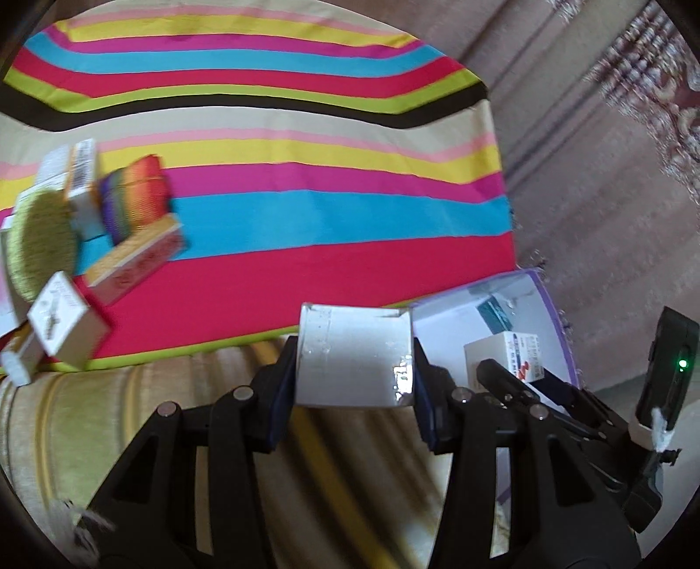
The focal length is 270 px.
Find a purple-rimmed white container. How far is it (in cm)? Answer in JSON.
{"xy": [555, 315], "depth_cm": 34.8}
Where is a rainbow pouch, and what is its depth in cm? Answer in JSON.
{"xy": [135, 197], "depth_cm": 14.1}
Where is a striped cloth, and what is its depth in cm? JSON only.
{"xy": [306, 219], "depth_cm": 23.6}
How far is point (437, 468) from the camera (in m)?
0.11
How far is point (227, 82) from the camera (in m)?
0.31
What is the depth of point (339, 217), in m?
0.25
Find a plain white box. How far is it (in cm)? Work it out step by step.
Location: (355, 356)
Opposite edges: (297, 355), (413, 360)
Apparent size = sqrt((413 - 297)**2 + (360 - 355)**2) = 116 px
Physical size ~ 4.1 cm
Distance = focal length * physical size / apparent size = 270 * 4.1 / 116 = 9.5 cm
